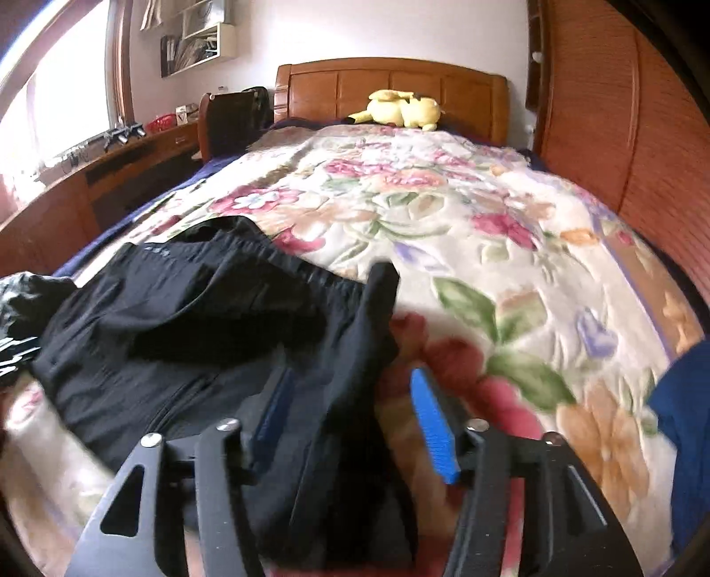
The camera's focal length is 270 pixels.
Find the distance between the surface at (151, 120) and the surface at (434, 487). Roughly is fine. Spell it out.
two hundred eighteen centimetres
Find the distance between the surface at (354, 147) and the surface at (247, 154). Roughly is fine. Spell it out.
forty-eight centimetres
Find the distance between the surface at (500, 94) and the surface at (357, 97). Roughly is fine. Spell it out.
eighty-three centimetres
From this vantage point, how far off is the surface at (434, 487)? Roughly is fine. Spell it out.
fifteen centimetres
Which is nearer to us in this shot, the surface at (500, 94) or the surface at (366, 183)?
the surface at (366, 183)
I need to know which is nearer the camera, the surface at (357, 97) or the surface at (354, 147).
the surface at (354, 147)
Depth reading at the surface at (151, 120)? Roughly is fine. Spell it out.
one hundred seventeen centimetres
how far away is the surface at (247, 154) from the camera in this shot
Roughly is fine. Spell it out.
one hundred four centimetres
